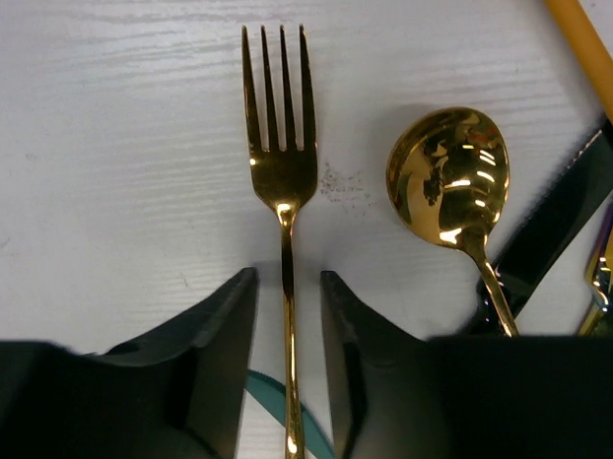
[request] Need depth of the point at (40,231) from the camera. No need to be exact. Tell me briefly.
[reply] 6 in or so.
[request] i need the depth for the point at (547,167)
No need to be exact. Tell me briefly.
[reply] 5 in or so.
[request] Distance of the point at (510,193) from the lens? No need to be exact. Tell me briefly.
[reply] Roughly 5 in from the viewpoint.
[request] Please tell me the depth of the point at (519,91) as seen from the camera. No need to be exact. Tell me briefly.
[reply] Roughly 5 in.
